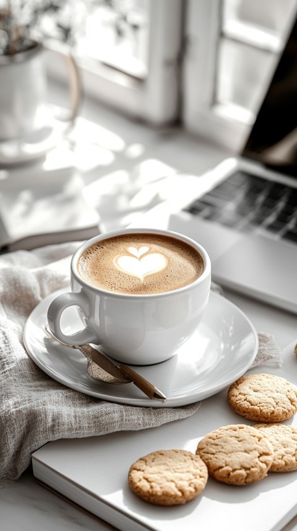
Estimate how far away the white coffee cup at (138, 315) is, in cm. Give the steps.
Endpoints: (50, 303), (207, 302)
Actual size ≈ 10.3 cm
Size in pixels = √((207 − 50)² + (303 − 302)²) = 157 px
Focal length ≈ 1210 px
Distance = focal length × actual size / size in pixels = 1210 × 10.3 / 157 = 79.4 cm
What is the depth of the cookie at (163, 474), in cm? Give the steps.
Endpoints: (127, 477), (208, 477)
Actual size ≈ 4.9 cm
Size in pixels = 208 − 127 = 81 px
Distance = focal length × actual size / size in pixels = 1210 × 4.9 / 81 = 73.2 cm
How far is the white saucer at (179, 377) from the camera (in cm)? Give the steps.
Endpoints: (24, 349), (257, 349)
Actual size ≈ 15.9 cm
Size in pixels = 257 − 24 = 233 px
Distance = focal length × actual size / size in pixels = 1210 × 15.9 / 233 = 82.6 cm
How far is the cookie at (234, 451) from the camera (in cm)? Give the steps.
Endpoints: (196, 453), (273, 453)
Actual size ≈ 4.8 cm
Size in pixels = 273 − 196 = 77 px
Distance = focal length × actual size / size in pixels = 1210 × 4.8 / 77 = 75.4 cm
